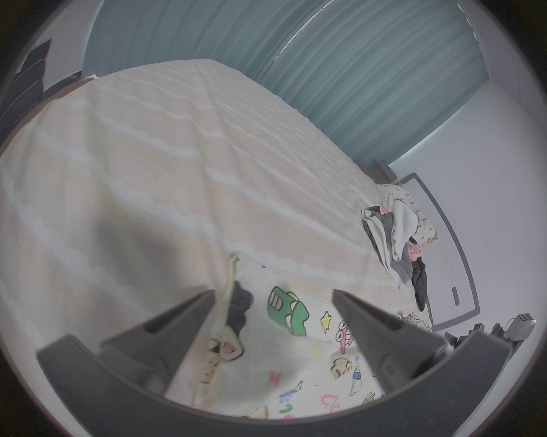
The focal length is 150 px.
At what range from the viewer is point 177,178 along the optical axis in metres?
0.131

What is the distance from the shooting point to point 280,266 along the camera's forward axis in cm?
15.7

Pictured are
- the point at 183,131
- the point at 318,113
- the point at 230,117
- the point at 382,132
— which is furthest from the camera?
the point at 382,132

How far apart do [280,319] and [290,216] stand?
0.450 ft

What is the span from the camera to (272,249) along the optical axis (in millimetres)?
163

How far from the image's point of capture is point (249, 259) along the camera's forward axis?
0.135 metres

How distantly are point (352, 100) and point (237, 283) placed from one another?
145.5 cm

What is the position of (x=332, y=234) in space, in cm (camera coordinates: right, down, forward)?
(11.1, 2.9, 26.2)

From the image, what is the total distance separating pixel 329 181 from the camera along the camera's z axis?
1.321ft

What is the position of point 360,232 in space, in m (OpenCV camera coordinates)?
(0.235, 0.037, 0.362)

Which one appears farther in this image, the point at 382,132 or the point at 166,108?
the point at 382,132

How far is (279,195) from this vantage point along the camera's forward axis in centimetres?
22.1

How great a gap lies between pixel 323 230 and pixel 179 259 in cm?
21.5

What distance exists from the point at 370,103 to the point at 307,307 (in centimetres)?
153.3

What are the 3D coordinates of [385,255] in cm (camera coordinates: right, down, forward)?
(33.4, 11.0, 36.6)

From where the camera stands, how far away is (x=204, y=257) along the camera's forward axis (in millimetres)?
113

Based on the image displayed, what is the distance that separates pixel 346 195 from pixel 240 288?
1.469ft

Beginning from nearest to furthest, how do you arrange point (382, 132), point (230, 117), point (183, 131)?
point (183, 131) < point (230, 117) < point (382, 132)

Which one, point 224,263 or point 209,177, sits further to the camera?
point 209,177

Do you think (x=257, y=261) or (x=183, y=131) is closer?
(x=257, y=261)

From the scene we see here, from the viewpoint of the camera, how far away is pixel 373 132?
114.3 cm

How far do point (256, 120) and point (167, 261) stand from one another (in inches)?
14.43

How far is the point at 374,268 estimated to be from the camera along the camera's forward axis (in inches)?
12.37
